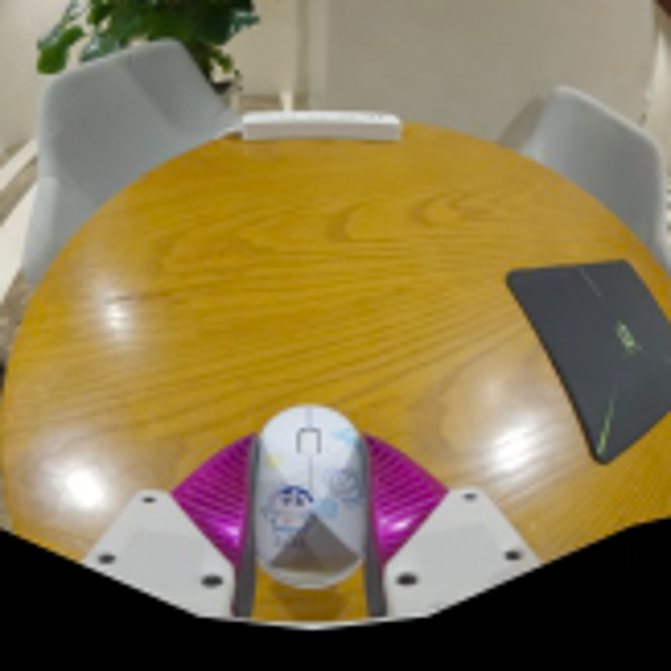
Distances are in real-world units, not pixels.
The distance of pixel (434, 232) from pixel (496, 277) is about 3.1 inches.
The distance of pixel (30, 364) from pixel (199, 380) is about 6.3 inches.
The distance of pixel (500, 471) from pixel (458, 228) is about 9.8 inches.
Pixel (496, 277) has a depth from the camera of 12.2 inches.
